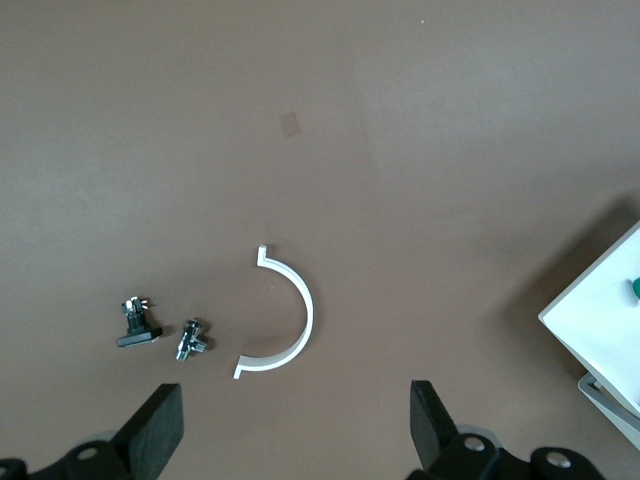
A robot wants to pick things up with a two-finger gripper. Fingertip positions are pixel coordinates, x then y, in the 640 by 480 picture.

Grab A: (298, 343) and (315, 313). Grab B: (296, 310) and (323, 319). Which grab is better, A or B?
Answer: B

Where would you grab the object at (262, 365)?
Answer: [[298, 322], [318, 326]]

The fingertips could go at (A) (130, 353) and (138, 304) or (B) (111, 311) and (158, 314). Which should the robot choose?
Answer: B

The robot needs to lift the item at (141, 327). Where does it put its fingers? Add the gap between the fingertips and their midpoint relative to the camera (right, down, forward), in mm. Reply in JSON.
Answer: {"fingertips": [[118, 297], [162, 344]], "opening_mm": 90, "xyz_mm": [-261, 110, 551]}

